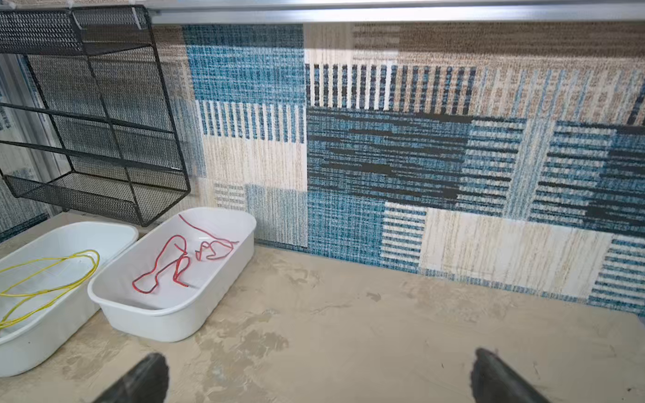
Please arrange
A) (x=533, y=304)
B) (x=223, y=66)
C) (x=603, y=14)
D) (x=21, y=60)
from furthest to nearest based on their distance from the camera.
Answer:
(x=21, y=60) → (x=223, y=66) → (x=533, y=304) → (x=603, y=14)

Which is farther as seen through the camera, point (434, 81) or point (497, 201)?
point (497, 201)

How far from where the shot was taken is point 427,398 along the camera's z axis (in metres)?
0.356

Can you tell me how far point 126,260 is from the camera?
47.0 centimetres

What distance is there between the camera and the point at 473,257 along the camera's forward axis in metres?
0.529

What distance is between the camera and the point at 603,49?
1.229ft

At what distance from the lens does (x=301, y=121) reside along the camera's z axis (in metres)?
0.526

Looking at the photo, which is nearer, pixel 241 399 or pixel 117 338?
pixel 241 399

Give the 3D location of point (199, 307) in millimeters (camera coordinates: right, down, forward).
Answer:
(-163, 130, 413)

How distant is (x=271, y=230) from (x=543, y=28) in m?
0.514

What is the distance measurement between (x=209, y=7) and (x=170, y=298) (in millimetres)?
404

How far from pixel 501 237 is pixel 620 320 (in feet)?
0.597

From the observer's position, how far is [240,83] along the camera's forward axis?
0.529 metres

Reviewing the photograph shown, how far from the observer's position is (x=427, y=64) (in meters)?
0.437

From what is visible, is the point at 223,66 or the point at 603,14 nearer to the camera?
the point at 603,14

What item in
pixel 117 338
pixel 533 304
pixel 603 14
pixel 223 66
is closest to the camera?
pixel 603 14

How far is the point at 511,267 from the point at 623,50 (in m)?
0.309

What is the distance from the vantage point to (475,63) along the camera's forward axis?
0.419 metres

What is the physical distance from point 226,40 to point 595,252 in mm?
647

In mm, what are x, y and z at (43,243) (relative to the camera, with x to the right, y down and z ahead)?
(-458, 64, 510)

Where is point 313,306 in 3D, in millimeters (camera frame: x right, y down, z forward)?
(-14, 148, 473)

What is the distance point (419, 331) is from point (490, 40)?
0.373m

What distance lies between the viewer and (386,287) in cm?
51.0
